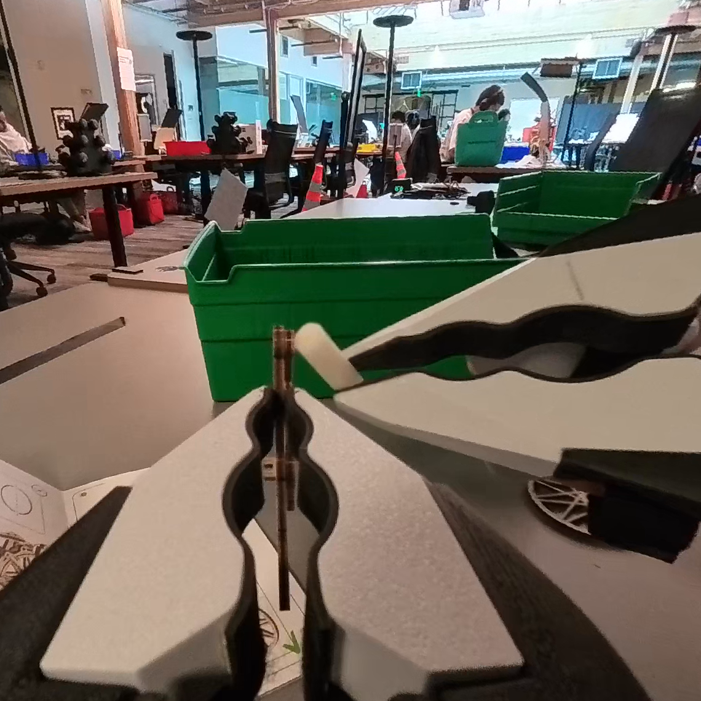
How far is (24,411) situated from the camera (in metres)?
0.34

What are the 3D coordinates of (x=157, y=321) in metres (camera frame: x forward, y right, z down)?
(0.543, -0.220, -0.030)

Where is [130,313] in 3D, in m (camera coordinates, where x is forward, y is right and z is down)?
(0.569, -0.264, -0.042)

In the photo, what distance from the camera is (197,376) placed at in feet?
1.34

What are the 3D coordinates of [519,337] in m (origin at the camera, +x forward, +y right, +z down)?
(0.152, 0.046, -0.002)

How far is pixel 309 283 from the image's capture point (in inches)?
13.17

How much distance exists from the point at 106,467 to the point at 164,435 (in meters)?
0.05

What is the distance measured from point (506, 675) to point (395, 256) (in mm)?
497

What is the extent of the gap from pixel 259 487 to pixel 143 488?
0.03 metres

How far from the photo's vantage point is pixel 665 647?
0.19 meters

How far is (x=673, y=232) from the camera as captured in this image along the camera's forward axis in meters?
0.15

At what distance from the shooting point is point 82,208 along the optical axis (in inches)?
196.68

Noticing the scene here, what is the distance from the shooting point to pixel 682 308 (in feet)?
0.46

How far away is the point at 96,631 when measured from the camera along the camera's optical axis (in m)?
0.06

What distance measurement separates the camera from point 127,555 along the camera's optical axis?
71mm
